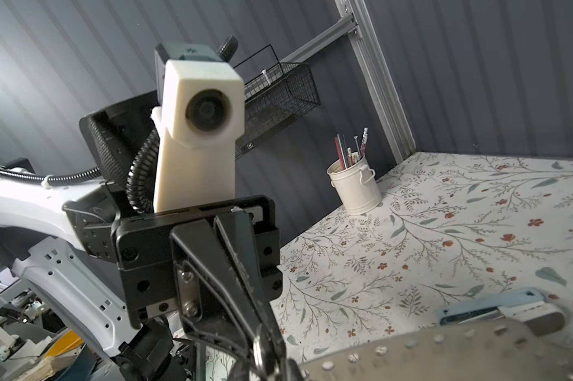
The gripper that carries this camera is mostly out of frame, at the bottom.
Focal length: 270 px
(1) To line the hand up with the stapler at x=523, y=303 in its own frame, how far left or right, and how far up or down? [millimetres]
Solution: Move 274 mm right and 116 mm down.
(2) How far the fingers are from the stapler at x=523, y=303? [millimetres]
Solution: Looks like 334 mm.
